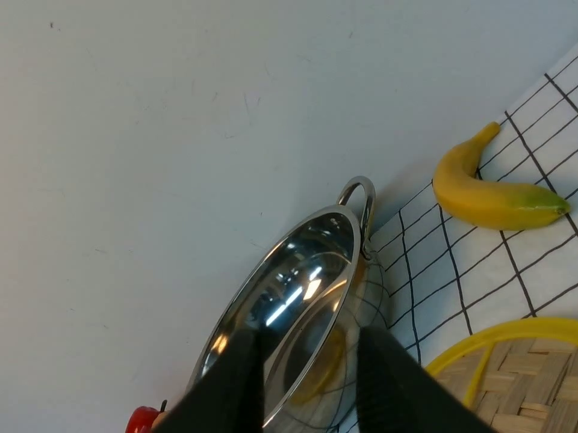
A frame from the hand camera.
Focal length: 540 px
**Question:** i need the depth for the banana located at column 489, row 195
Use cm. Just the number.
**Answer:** 43.1

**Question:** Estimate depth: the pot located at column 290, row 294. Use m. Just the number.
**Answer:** 0.642

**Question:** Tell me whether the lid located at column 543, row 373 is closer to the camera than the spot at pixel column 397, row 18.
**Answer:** Yes

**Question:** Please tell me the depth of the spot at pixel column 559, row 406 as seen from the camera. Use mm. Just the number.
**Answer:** 272

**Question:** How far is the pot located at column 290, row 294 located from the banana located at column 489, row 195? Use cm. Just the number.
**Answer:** 28.4

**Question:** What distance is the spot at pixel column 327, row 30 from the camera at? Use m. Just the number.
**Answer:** 0.537

